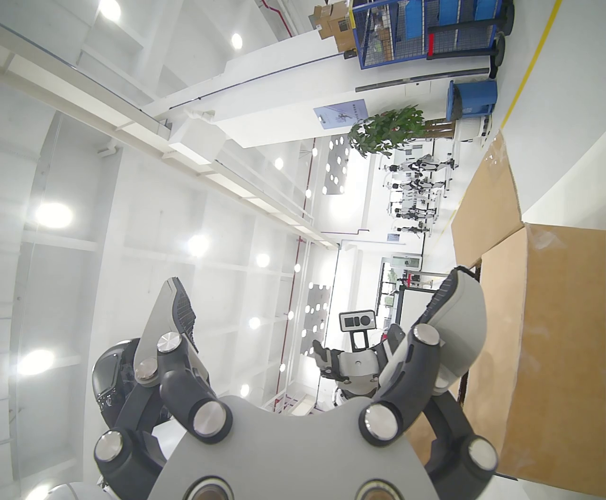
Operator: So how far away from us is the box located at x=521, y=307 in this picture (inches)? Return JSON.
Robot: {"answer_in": 8.3}
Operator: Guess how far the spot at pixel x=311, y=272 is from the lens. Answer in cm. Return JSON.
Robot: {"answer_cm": 856.4}
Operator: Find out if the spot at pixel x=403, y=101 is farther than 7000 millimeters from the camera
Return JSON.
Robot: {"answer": false}
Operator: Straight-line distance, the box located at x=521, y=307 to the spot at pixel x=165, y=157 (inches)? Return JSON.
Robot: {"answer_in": 243.6}
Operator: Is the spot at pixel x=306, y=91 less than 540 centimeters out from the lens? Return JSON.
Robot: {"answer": true}
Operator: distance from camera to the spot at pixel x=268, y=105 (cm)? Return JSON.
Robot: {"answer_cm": 397.0}
